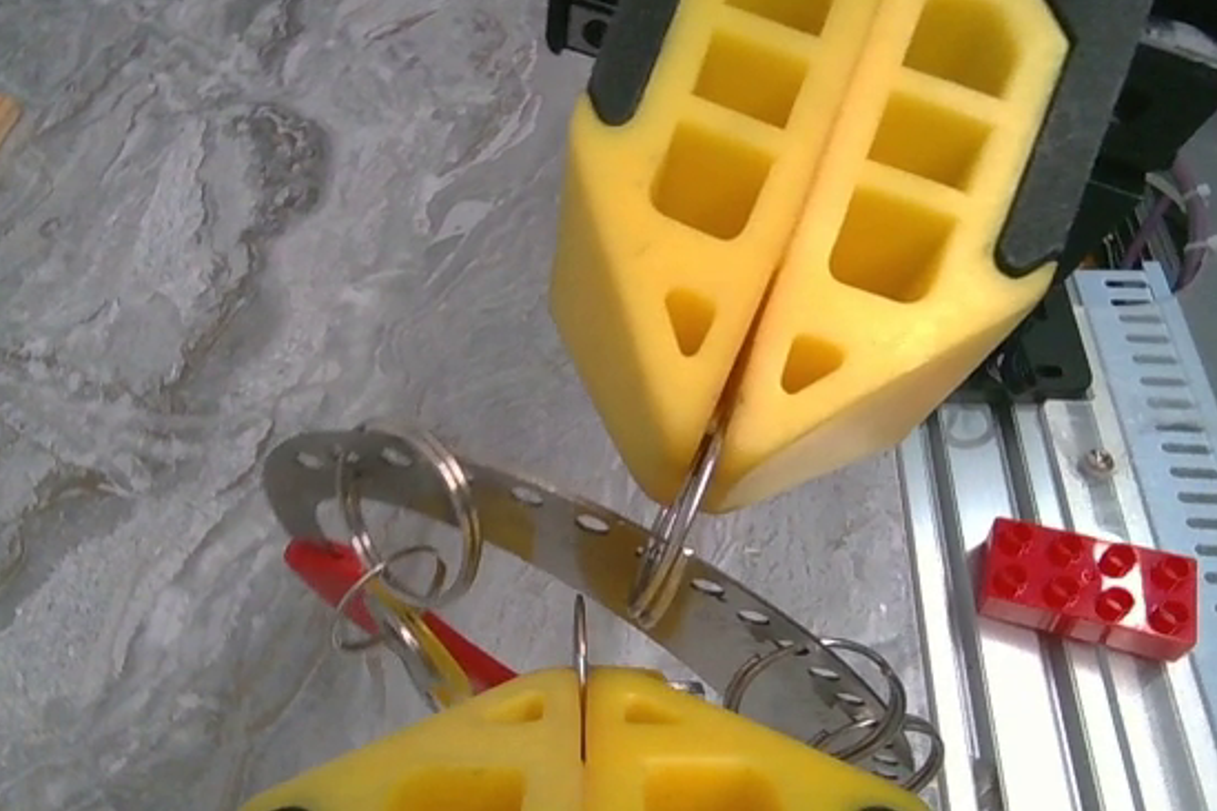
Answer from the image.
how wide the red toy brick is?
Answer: Around 3.5 cm, I'd say.
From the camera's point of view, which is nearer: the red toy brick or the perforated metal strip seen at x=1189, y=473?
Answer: Going with the red toy brick.
